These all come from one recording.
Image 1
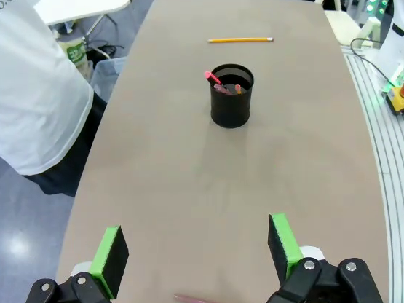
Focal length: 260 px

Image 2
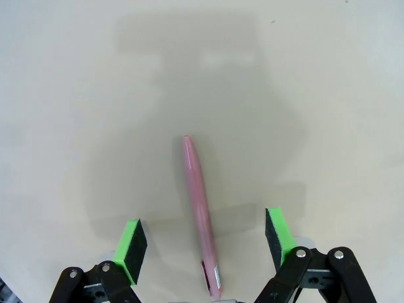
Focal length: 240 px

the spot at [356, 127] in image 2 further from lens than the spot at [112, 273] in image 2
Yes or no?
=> Yes.
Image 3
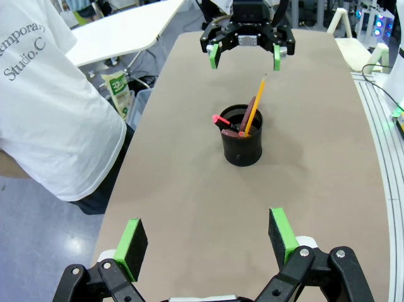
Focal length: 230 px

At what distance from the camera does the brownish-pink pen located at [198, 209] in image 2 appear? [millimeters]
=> The brownish-pink pen located at [198, 209] in image 2 sits about 149 mm away.
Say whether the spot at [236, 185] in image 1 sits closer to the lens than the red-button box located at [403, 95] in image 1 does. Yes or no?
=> Yes.
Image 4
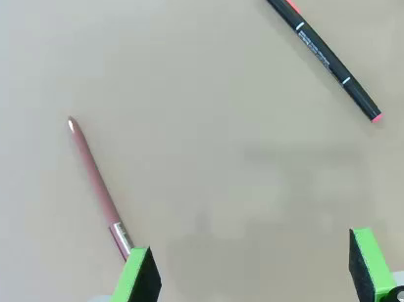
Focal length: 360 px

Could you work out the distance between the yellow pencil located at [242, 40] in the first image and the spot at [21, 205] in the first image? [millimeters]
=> 1723 mm or so.
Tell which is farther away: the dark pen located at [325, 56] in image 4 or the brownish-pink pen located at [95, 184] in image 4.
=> The brownish-pink pen is further.
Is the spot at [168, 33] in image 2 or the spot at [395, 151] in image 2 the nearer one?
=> The spot at [168, 33] in image 2 is nearer the lens.
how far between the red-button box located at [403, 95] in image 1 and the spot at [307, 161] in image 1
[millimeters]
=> Roughly 500 mm in a straight line.
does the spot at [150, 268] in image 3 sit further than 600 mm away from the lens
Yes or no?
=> No.
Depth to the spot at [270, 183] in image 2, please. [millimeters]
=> The depth is 148 mm.
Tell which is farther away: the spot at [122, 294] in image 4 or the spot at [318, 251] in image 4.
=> Probably the spot at [318, 251] in image 4.
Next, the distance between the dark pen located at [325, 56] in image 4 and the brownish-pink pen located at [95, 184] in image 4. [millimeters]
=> Roughly 202 mm.
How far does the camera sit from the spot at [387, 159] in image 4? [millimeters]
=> Estimated at 224 mm.
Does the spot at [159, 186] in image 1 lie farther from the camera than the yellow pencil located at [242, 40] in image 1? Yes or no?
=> No.
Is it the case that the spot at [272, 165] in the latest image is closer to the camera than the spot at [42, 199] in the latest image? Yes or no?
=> Yes.
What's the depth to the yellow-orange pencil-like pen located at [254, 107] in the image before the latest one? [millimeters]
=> Roughly 397 mm from the viewpoint.
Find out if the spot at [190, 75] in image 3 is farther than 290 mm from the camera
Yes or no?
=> Yes.
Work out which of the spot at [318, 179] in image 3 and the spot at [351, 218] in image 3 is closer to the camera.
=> Pretty sure it's the spot at [351, 218] in image 3.
